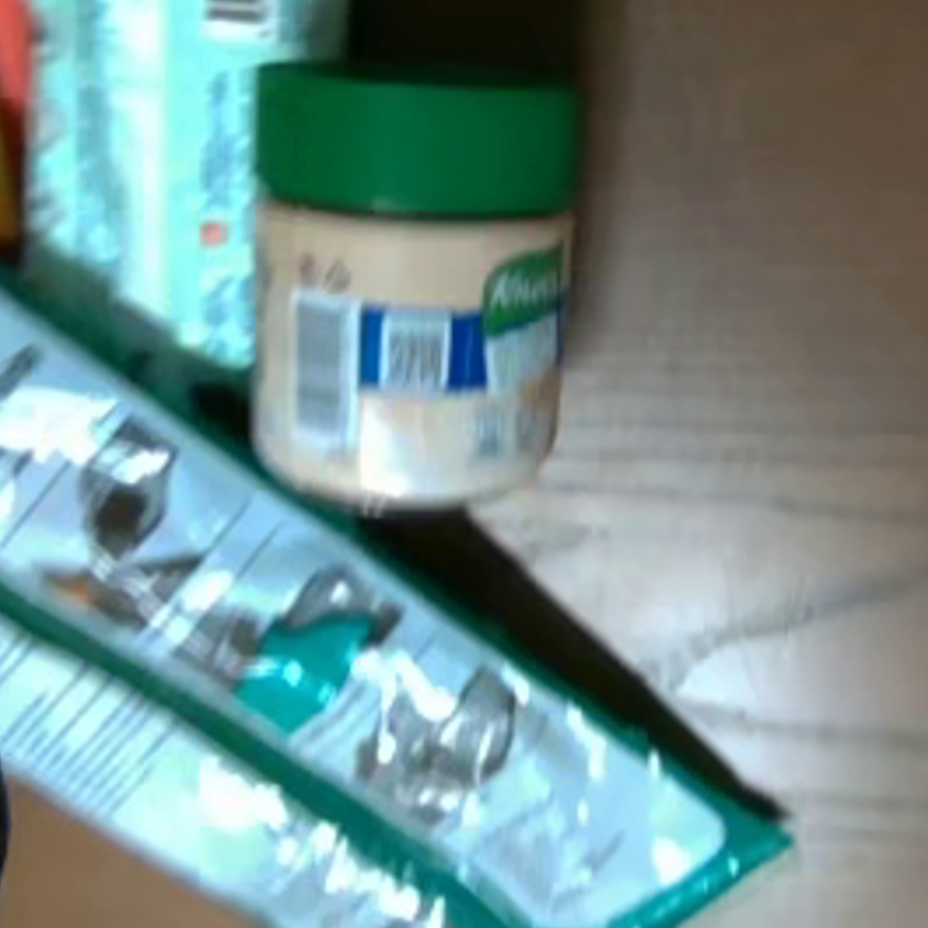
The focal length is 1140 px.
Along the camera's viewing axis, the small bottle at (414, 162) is 0.207 metres out.
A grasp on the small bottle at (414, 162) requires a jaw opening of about 0.060 metres.
